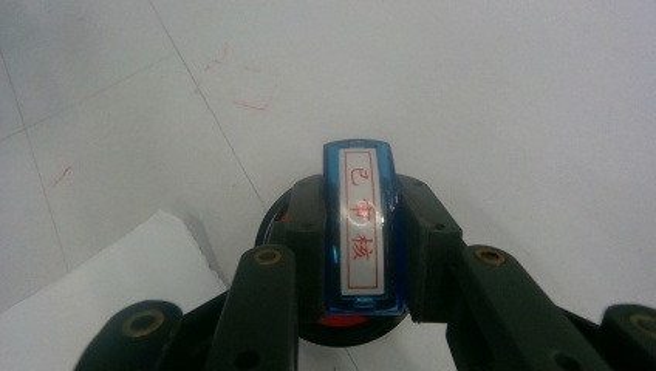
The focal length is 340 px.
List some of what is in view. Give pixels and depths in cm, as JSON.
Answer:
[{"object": "blue stamp", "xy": [359, 175], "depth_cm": 9.3}]

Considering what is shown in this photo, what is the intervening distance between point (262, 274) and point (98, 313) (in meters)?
0.121

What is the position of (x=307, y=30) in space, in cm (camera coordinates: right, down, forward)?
(-1.2, -8.9, 19.2)

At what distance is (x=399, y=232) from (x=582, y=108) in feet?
0.452

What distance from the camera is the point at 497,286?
61 mm

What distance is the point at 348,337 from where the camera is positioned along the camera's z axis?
12.3 centimetres

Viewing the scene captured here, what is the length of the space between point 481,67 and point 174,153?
0.165m

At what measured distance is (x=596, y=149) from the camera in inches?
6.10

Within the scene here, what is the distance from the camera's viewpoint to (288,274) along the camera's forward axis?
65mm

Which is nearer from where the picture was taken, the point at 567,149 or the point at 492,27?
the point at 567,149

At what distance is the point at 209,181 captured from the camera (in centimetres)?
16.3

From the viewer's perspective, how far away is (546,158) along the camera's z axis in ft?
0.509

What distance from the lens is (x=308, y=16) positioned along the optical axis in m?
0.196

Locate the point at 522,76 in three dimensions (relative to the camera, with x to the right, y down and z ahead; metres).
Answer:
(0.100, -0.056, 0.172)

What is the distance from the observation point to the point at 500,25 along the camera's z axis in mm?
184

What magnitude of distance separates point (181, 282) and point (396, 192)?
104 mm

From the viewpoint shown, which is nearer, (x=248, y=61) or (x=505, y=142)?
(x=505, y=142)

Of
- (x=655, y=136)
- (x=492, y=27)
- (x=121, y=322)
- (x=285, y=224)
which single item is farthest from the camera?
(x=492, y=27)
